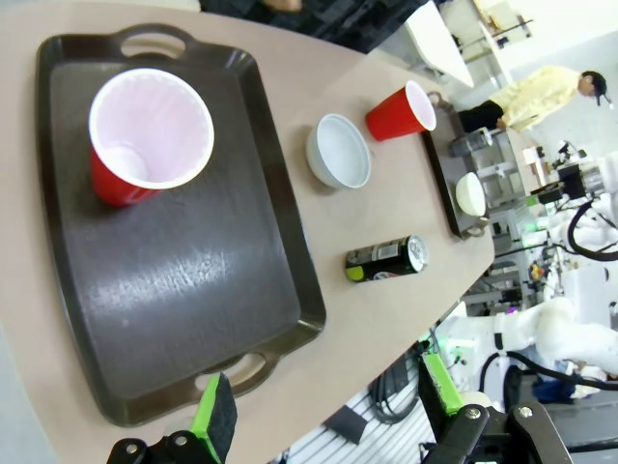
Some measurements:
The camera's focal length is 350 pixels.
camera depth of point (x=350, y=370):
0.514 metres
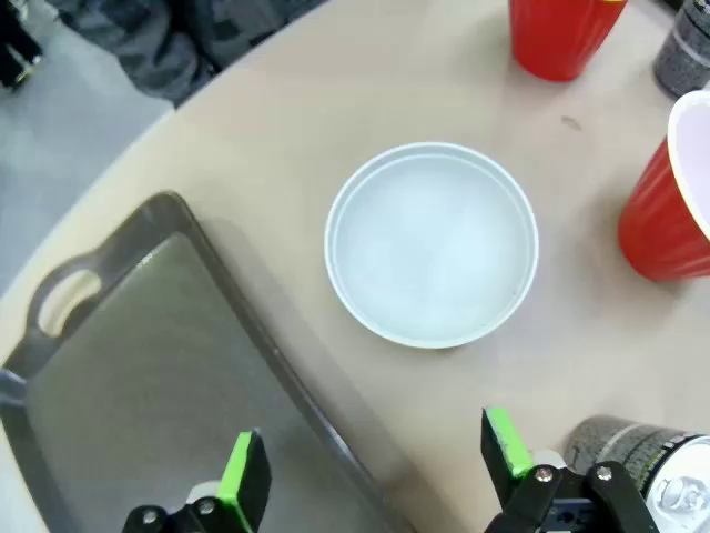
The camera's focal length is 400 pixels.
camera depth of point (x=312, y=304):
0.240 metres
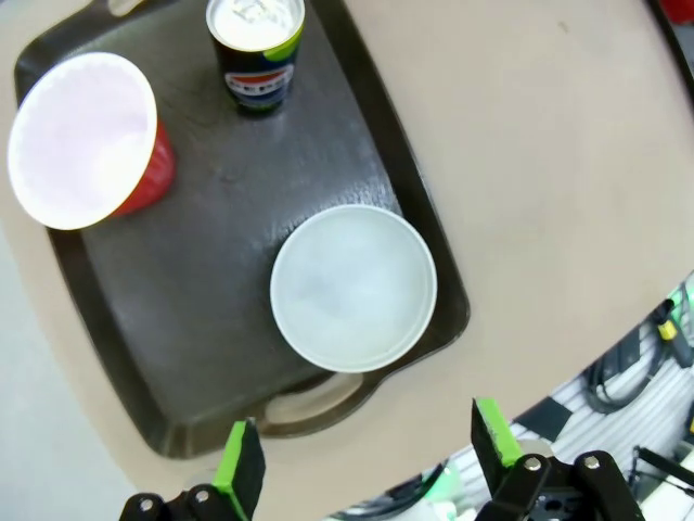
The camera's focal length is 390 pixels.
camera depth of point (x=279, y=36):
0.184 metres
